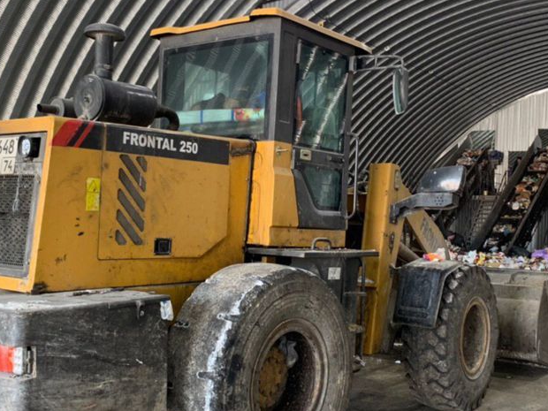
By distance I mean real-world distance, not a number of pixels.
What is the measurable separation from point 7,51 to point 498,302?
725 centimetres

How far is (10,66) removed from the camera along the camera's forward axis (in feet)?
32.1

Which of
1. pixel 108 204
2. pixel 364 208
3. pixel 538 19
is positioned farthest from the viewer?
pixel 538 19

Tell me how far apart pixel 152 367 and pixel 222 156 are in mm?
1332

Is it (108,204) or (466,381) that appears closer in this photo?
(108,204)

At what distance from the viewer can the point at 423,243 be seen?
6001 mm

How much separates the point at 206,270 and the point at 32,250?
0.99 metres

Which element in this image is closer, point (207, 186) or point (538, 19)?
point (207, 186)

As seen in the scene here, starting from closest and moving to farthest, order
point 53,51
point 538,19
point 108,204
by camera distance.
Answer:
point 108,204 → point 53,51 → point 538,19

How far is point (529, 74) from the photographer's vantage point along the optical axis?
20.3m

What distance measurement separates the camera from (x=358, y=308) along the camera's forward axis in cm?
454

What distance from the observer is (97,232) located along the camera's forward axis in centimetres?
329

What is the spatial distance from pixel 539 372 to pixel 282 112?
4069mm

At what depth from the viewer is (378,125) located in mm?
17175

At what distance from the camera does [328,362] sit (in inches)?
148

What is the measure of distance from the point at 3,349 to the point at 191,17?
9.42 metres

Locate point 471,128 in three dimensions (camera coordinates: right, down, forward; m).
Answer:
(6.66, -2.59, 23.68)

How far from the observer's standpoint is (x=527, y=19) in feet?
51.6

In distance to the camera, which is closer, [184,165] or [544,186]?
[184,165]

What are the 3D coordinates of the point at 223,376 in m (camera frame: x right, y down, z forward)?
(-0.23, 0.76, 3.13)

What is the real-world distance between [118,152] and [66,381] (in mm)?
1127

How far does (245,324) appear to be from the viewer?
127 inches

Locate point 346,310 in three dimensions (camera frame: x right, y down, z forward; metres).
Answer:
(0.46, 0.66, 4.39)
